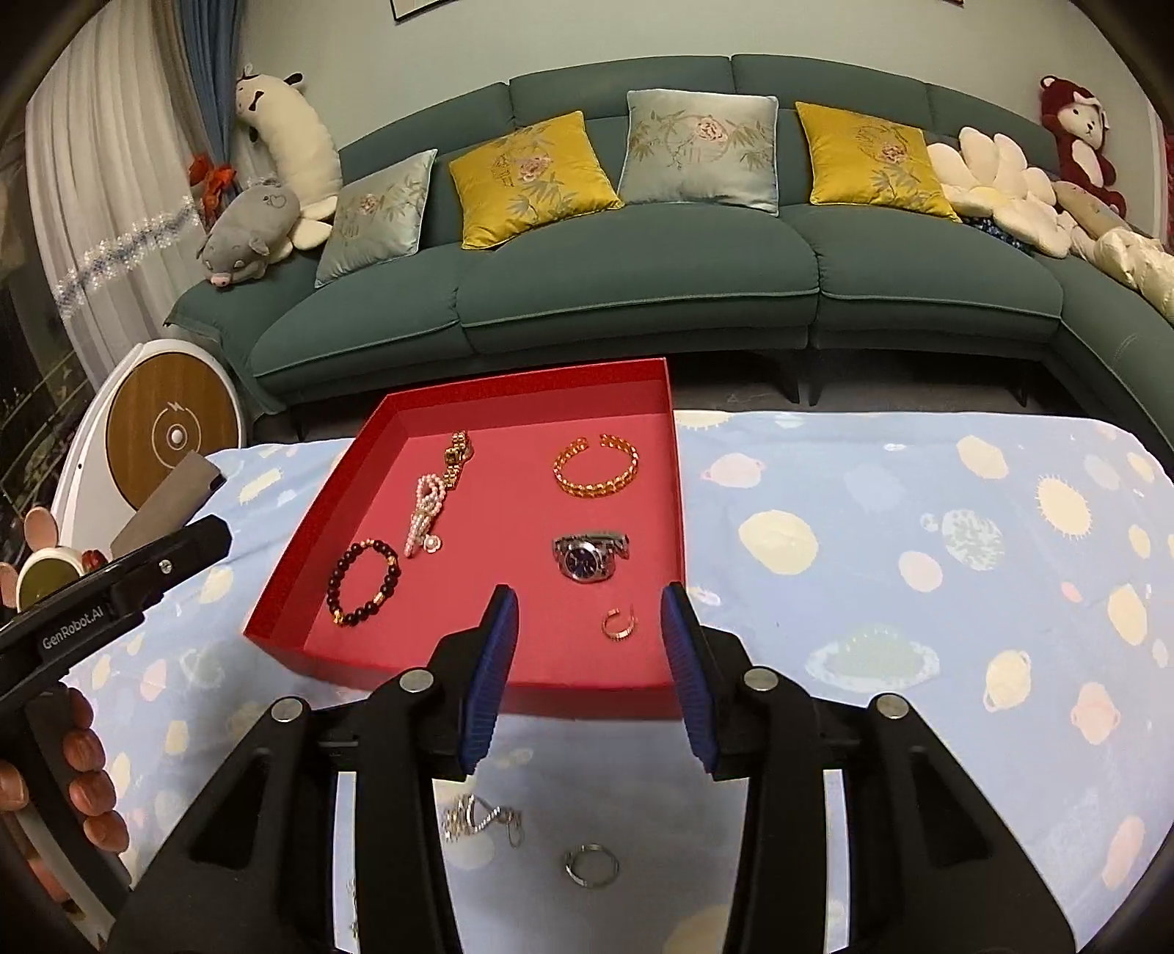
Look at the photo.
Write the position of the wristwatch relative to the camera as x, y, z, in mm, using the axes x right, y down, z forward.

(1, 43, 242)

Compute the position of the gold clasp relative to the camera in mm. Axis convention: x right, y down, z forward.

(-109, 16, 307)

